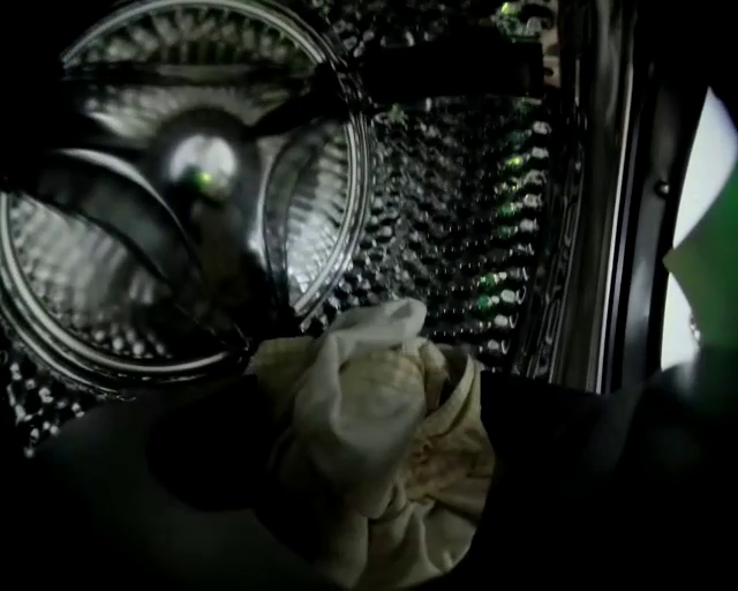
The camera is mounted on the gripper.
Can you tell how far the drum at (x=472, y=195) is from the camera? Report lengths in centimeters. around 19.4 cm
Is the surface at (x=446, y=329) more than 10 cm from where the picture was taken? yes
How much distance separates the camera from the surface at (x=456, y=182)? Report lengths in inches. around 7.9 in
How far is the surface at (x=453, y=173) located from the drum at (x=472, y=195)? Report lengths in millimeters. around 41 mm
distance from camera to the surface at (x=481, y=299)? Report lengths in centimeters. around 19.0 cm
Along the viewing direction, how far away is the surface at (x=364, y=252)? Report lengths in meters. around 0.292 m
